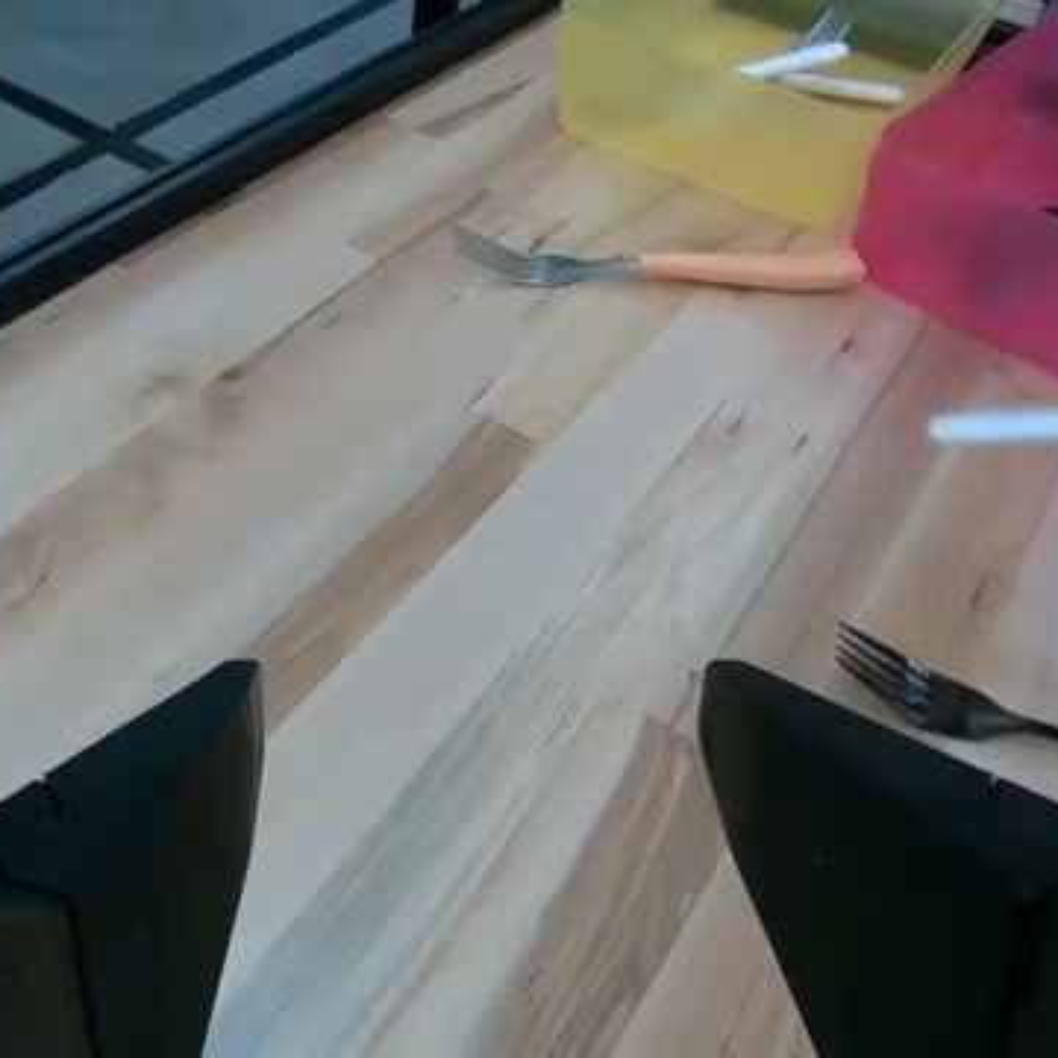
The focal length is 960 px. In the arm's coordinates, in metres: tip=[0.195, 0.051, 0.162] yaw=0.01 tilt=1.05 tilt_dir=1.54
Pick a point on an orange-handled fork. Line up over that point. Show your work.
Orange-handled fork: at (830, 268)
Going straight down, the gripper lands at: (394, 1054)
Gap right in the picture ≈ 0.211 m
Gap up in the picture ≈ 0.343 m
Picture right, in the arm's axes = (cos(yaw), sin(yaw)) = (cos(0.01), sin(0.01)) = (1.000, 0.010)
Picture up, in the arm's axes = (-sin(yaw), cos(yaw)) = (-0.010, 1.000)
Move = gap right × picture right + gap up × picture up = 0.211 × (1.000, 0.010) + 0.343 × (-0.010, 1.000) = (0.208, 0.345) m
Target = tip + move = (0.195, 0.051) + (0.208, 0.345) = (0.403, 0.396) m
Length of the move = √(0.208² + 0.345²) = 0.403 m
Lined up before the move (within 0.02 m)? 0.403 ≥ 0.02, so no
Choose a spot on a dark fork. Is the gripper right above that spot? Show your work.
Dark fork: at (938, 703)
Going straight down, the gripper lands at: (394, 1054)
Gap right in the picture ≈ 0.184 m
Gap up in the picture ≈ 0.107 m
Picture right, in the arm's axes = (cos(yaw), sin(yaw)) = (cos(0.01), sin(0.01)) = (1.000, 0.010)
Picture up, in the arm's axes = (-sin(yaw), cos(yaw)) = (-0.010, 1.000)
Move = gap right × picture right + gap up × picture up = 0.184 × (1.000, 0.010) + 0.107 × (-0.010, 1.000) = (0.183, 0.109) m
Target = tip + move = (0.195, 0.051) + (0.183, 0.109) = (0.378, 0.160) m
Length of the move = √(0.183² + 0.109²) = 0.213 m
Lined up (within 0.02 m)? 0.213 ≥ 0.02, so no
